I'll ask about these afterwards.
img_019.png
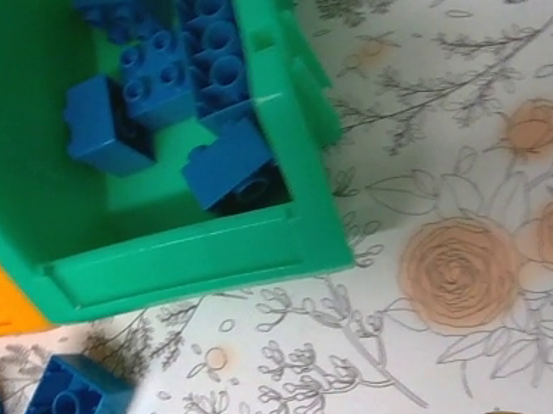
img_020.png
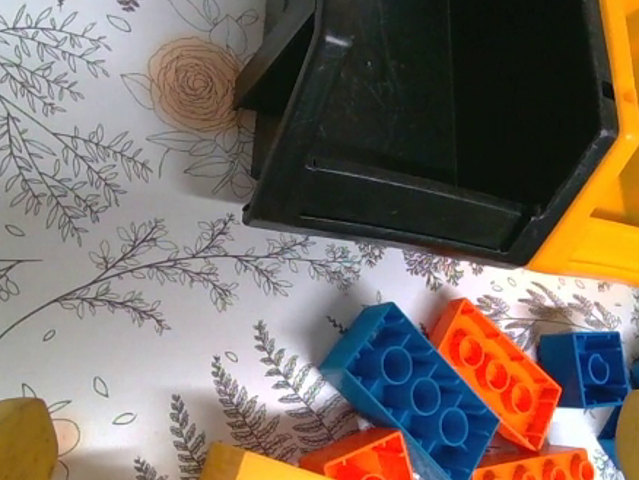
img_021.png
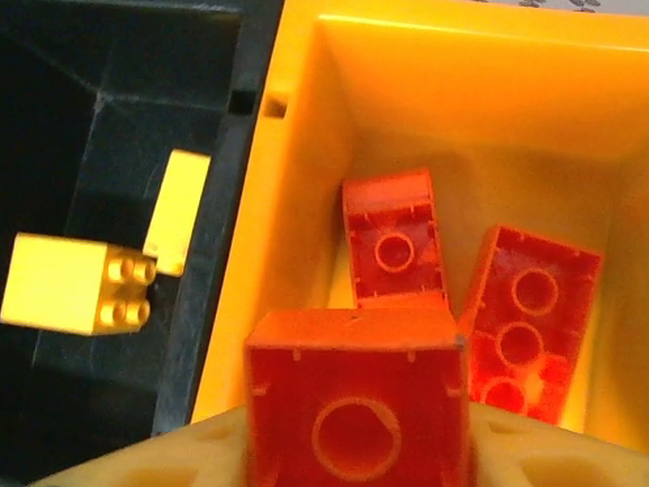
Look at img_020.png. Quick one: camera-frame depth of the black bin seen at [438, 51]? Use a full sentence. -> The range from the camera to the black bin seen at [438, 51] is 0.275 m.
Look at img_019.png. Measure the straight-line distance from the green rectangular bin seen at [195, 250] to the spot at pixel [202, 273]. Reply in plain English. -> Straight-line distance, the green rectangular bin seen at [195, 250] to the spot at pixel [202, 273]: 0.010 m.
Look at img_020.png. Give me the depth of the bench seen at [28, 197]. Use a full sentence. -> The bench seen at [28, 197] appears at a camera distance of 0.178 m.
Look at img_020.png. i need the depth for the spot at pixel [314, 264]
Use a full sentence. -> In camera coordinates, the spot at pixel [314, 264] has a depth of 0.221 m.
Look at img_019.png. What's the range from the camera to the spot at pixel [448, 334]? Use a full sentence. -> The distance from the camera to the spot at pixel [448, 334] is 0.192 m.
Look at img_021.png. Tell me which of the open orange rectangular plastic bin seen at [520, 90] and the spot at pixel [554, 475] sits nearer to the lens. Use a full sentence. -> Between the spot at pixel [554, 475] and the open orange rectangular plastic bin seen at [520, 90], the nearer to the camera turns out to be the spot at pixel [554, 475].
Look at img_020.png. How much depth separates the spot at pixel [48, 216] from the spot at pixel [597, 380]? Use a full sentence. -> Subtracting the depth of the spot at pixel [48, 216] from that of the spot at pixel [597, 380] gives 0.067 m.
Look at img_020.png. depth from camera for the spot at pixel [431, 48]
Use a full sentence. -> The camera is separated from the spot at pixel [431, 48] by 0.273 m.
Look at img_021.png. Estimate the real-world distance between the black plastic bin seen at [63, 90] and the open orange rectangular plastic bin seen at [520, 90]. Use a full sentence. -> As the crow flies, the black plastic bin seen at [63, 90] to the open orange rectangular plastic bin seen at [520, 90] is 0.179 m.
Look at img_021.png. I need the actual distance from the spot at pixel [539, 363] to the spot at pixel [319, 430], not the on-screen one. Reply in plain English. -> Straight-line distance, the spot at pixel [539, 363] to the spot at pixel [319, 430]: 0.094 m.
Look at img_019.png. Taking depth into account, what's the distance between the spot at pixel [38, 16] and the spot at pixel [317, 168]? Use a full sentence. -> The estimated distance from the spot at pixel [317, 168] to the spot at pixel [38, 16] is 0.152 m.
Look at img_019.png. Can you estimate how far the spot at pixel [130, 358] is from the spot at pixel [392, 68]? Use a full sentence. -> Measured point to point, the spot at pixel [392, 68] and the spot at pixel [130, 358] are 0.159 m apart.
